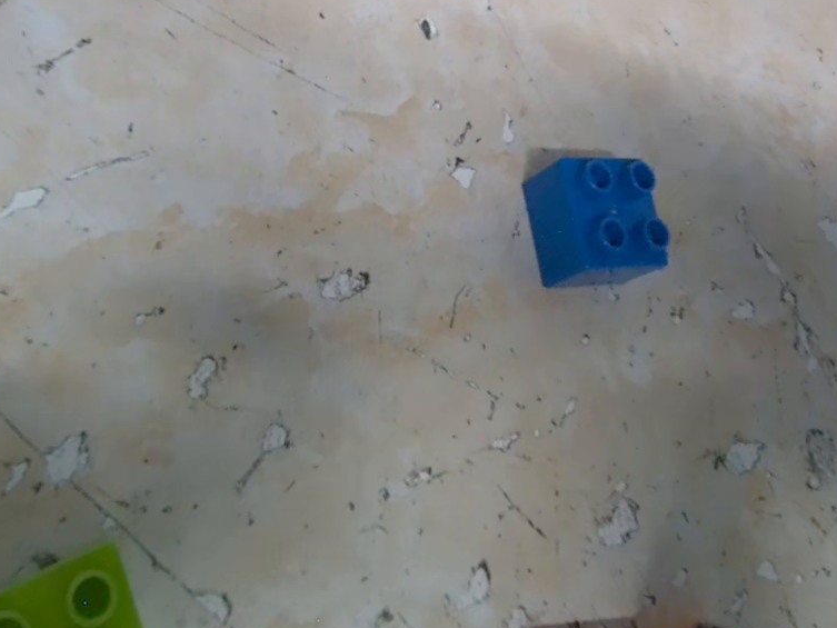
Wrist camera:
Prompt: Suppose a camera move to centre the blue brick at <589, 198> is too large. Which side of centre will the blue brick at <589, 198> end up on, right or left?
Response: left

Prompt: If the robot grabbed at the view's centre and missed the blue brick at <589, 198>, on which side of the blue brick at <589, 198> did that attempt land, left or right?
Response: left

